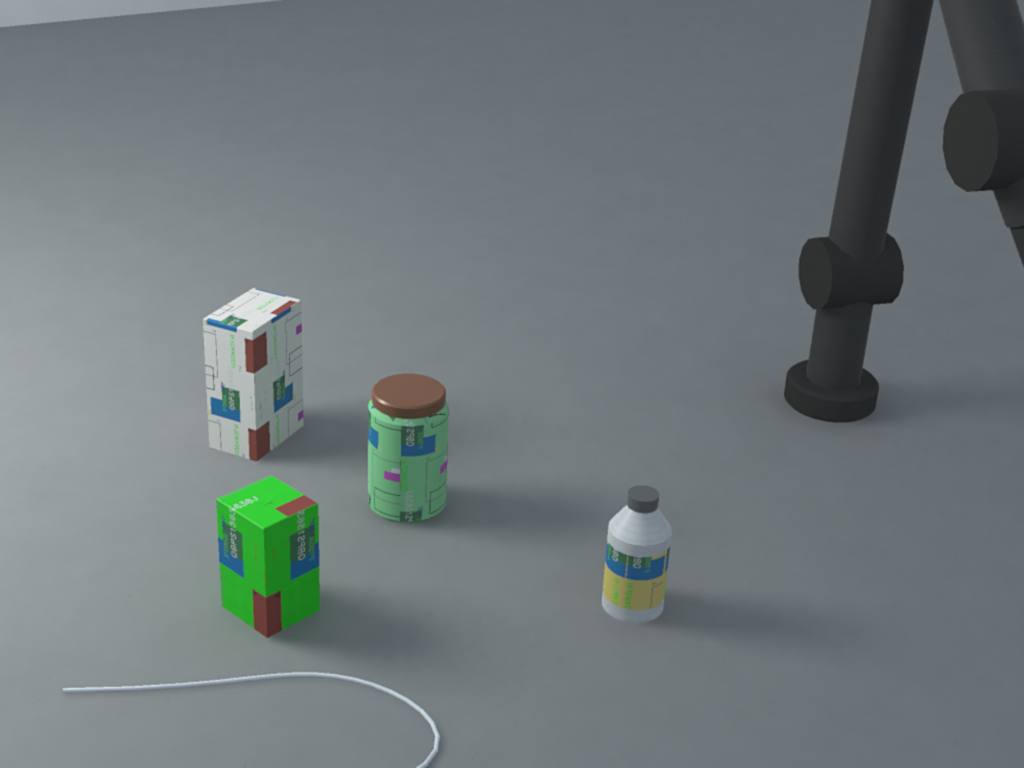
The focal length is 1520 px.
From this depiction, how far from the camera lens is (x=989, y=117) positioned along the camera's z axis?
50.99 inches

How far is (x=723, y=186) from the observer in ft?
8.551

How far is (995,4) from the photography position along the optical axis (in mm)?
1392

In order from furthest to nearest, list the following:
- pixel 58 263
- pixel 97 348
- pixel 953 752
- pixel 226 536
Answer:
pixel 58 263
pixel 97 348
pixel 226 536
pixel 953 752

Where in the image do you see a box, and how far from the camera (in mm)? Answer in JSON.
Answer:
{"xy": [254, 373], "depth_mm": 1670}

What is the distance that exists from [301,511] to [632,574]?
321mm

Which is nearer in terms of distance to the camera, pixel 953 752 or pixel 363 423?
pixel 953 752

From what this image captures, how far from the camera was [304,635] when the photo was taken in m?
1.442

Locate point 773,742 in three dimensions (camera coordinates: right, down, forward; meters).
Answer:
(0.230, 0.315, 1.337)

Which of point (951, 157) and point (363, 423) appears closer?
point (951, 157)

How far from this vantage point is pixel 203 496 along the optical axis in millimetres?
1652

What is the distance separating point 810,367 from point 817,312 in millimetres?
74

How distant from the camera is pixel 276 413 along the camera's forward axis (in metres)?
1.735

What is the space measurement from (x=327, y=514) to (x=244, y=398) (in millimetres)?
169

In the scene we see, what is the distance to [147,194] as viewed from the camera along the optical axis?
8.030ft

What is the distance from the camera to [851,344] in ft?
6.044

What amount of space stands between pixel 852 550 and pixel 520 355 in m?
0.557

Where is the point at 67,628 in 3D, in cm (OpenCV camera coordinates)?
(-41.9, 23.1, 143.5)
